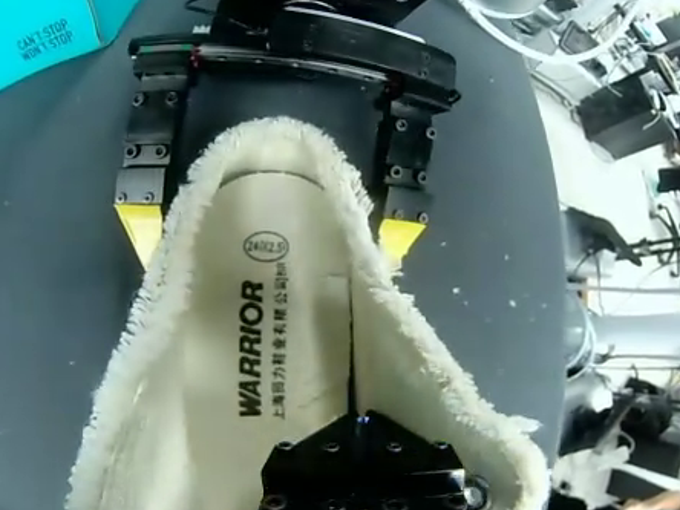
Let me know whether the insole at [277, 308] is farther from the camera than 20 cm. (Y/N) -> N.
Quick one: depth of the surface at [516, 293], in cm? -> 18.4 cm.
distance from camera to the surface at [225, 241], in cm? -> 11.6 cm.
depth from camera for the surface at [432, 353]
(in cm) -> 8.1 cm.
Find the depth of the surface at [251, 359]. (in cm) -> 11.2 cm.
Range to the surface at [385, 408], in cm? -> 9.8 cm.
How far off is the surface at [274, 366] from whoever took this picture, in cm? -> 11.4 cm.
what is distance of the surface at [239, 293] to the camera
(in cm) -> 11.5 cm.
